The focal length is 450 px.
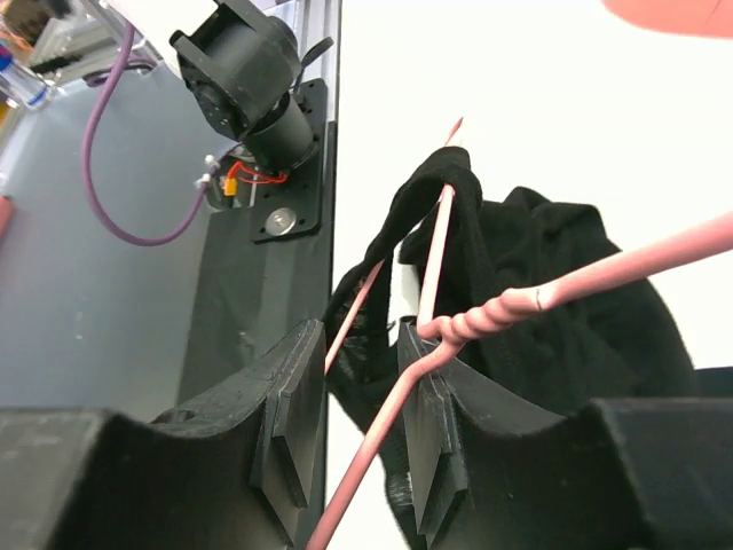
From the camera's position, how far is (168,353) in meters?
0.394

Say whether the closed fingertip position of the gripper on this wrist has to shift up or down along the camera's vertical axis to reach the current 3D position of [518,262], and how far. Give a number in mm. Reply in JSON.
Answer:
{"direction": "up", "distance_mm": 25}

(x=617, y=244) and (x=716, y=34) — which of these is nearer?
(x=617, y=244)

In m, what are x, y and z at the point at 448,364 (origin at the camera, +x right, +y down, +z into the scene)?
(0.019, 0.021, 0.103)

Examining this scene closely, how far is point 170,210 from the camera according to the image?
0.486 meters

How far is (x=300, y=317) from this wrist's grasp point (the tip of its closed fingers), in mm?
224

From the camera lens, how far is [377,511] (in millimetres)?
281

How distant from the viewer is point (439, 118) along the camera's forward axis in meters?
0.420

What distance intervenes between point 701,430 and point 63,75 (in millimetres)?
933

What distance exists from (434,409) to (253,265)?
1.148 ft

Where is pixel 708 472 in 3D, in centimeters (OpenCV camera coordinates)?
(2.4, 1.4, 3.2)

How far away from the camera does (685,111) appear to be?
34.2cm

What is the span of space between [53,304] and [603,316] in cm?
52.1

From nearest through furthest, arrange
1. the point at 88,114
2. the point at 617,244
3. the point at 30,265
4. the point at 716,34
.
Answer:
1. the point at 617,244
2. the point at 716,34
3. the point at 30,265
4. the point at 88,114

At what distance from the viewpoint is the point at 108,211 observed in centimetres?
52.2

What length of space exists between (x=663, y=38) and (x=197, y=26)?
0.381 meters

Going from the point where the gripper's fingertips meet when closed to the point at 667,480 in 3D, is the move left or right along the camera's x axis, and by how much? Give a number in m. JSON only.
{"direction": "right", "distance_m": 0.024}

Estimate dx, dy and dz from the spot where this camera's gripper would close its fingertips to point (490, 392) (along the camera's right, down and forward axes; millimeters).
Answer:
(27, 4, -64)

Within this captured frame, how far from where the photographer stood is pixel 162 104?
594mm

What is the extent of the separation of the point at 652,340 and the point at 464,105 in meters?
0.266

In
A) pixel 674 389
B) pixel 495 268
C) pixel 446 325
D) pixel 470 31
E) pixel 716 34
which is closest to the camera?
pixel 446 325

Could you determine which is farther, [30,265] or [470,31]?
[30,265]

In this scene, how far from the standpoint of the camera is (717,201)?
0.303 m

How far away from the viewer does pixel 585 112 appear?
1.219 ft

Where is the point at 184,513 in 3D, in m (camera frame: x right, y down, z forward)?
(-0.012, 0.016, 0.029)

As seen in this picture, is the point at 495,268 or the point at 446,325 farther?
the point at 495,268

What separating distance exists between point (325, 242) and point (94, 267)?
0.274 metres
